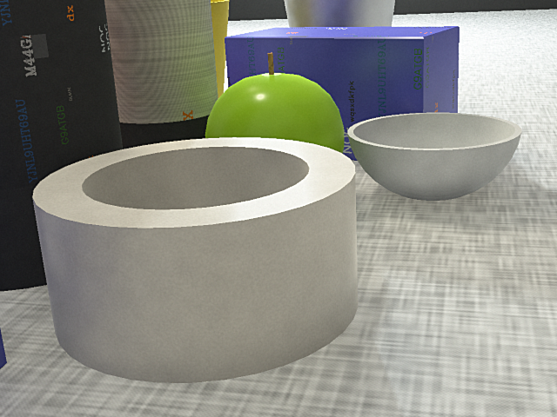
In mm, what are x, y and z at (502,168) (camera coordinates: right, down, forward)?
(106, -19, 347)

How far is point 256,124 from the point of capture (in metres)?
0.331

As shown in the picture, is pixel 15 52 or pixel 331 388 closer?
pixel 331 388

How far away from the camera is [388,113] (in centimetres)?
41.6

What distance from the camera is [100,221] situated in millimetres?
205

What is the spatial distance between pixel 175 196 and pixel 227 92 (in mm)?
82

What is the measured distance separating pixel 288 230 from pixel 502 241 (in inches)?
5.20

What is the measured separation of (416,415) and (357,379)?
0.076 feet

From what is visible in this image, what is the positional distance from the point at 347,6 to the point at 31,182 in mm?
317

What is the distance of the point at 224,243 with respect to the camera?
200mm

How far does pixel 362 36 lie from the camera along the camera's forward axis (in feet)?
1.350

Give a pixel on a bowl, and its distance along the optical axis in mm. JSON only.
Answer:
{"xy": [433, 165], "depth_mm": 330}

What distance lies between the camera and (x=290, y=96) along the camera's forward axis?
33.5cm

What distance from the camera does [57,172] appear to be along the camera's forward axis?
258 millimetres

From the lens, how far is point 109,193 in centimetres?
26.6

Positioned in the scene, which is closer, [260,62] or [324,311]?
[324,311]

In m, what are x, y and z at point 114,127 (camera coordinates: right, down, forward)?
(-0.067, -0.033, 0.299)

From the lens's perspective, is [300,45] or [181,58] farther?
[300,45]
